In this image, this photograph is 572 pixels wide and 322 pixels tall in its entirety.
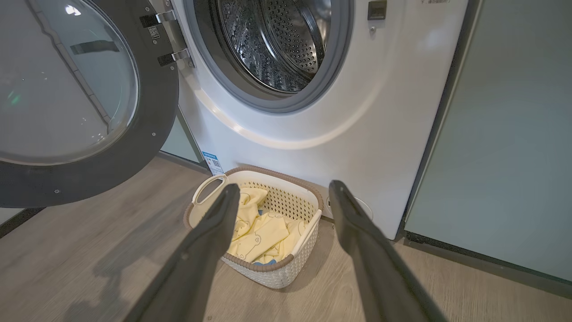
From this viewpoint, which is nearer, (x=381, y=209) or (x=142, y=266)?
(x=381, y=209)

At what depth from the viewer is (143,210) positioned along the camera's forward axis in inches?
29.85

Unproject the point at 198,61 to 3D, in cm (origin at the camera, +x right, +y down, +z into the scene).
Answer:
(-18.8, -22.0, 48.1)

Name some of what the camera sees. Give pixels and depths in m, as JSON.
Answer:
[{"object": "basket", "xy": [270, 267], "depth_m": 0.358}]

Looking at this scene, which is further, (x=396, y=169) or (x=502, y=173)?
(x=396, y=169)

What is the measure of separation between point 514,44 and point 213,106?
1.740 ft

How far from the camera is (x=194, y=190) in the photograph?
0.799m

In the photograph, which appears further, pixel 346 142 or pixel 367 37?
pixel 346 142

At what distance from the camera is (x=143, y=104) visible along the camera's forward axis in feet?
1.438

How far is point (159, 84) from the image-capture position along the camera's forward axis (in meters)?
0.452

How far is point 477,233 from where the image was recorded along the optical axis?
37.6cm

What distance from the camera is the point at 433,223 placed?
1.353ft

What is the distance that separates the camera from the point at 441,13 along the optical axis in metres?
0.226

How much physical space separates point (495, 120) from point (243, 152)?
495 mm

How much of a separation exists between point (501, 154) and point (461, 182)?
6.9 cm

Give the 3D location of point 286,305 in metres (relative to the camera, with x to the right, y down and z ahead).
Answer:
(0.006, 0.303, 0.454)

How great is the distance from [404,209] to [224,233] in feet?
1.455

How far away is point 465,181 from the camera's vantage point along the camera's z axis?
13.00 inches
